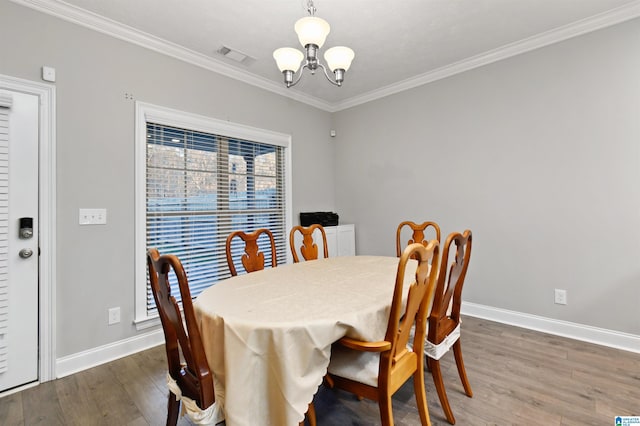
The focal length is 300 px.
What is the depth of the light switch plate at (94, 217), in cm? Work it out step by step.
Opposite edges: (78, 216), (106, 216)
True size ≈ 22.7 cm
Size in the image = 106 - 78 = 28 px
Depth = focal length × true size / size in the image = 300 × 22.7 / 28 = 243.2 cm
